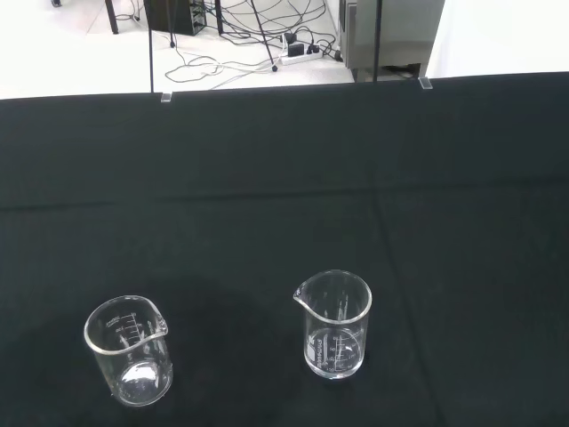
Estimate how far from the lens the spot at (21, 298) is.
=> 0.659 m
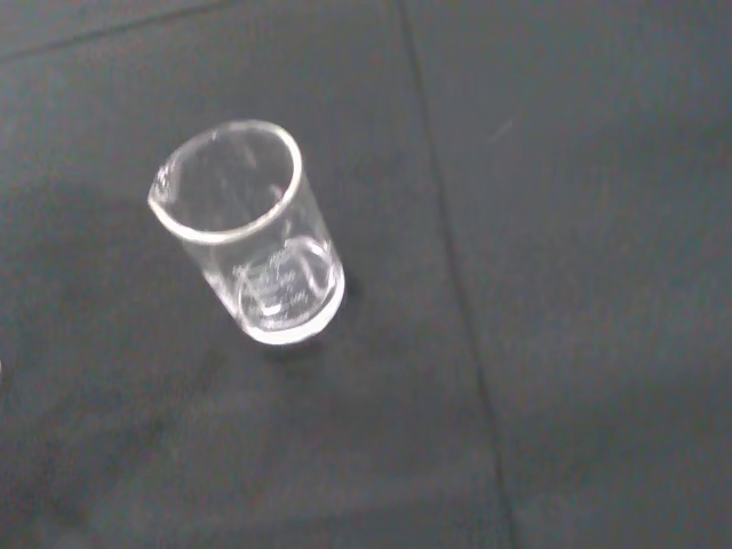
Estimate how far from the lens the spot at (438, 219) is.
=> 0.399 m
